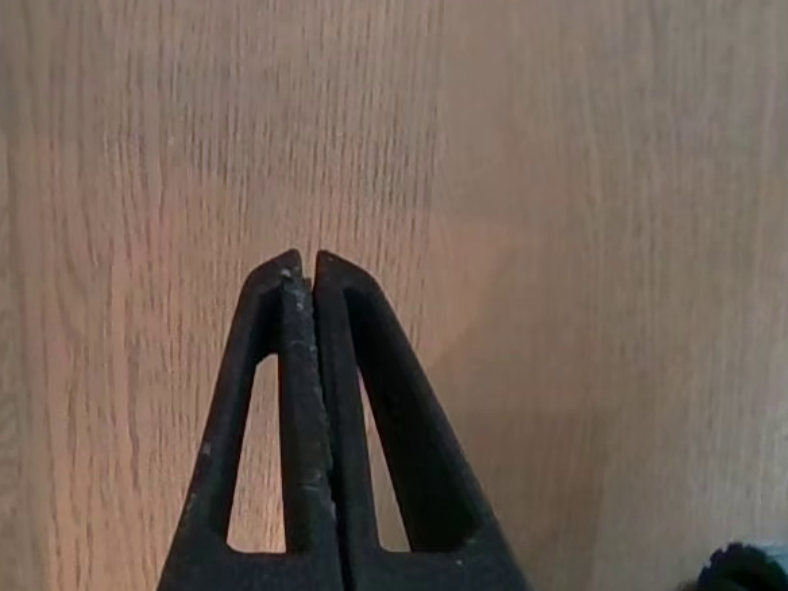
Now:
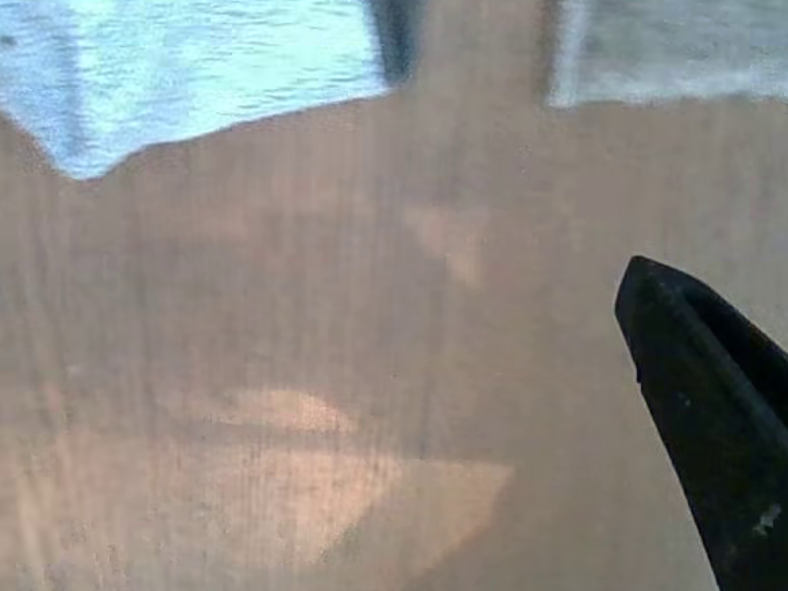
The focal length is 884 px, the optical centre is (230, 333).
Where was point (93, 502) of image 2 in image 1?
[172, 267]
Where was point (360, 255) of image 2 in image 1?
[377, 62]
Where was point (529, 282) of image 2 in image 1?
[496, 93]
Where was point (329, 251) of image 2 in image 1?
[355, 57]
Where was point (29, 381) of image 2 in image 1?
[138, 148]
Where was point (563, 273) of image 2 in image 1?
[520, 87]
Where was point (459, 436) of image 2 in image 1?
[452, 228]
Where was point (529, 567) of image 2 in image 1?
[517, 372]
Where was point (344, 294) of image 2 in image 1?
[365, 93]
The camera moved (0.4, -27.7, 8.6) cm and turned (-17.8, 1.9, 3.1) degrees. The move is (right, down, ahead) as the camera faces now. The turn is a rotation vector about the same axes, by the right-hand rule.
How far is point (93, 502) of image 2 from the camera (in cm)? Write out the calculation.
Same point in image 1: (172, 267)
Lens distortion: small
Without the rotation = (172, 267) rotated by (17.8, -1.9, -3.1) degrees = (125, -21)
Disparity in y = -21 - 502 = -523 px
Pixels from centre = -21 - 333 = -354 px
Depth = (focal length * move down - pixels from centre * move ahead) / disparity = (884 * (-27.7) - (-354) * 8.6) / (-523) = (-24486.8 - (-3044.4)) / (-523) = -21442.4 / (-523) = 41.0 cm
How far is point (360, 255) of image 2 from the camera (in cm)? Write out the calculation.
Same point in image 1: (377, 62)
Lens distortion: small
Without the rotation = (377, 62) rotated by (17.8, -1.9, -3.1) degrees = (343, -288)
Disparity in y = -288 - 255 = -543 px
Pixels from centre = -288 - 333 = -621 px
Depth = (focal length * move down - pixels from centre * move ahead) / disparity = (884 * (-27.7) - (-621) * 8.6) / (-543) = (-24486.8 - (-5340.6)) / (-543) = -19146.2 / (-543) = 35.3 cm
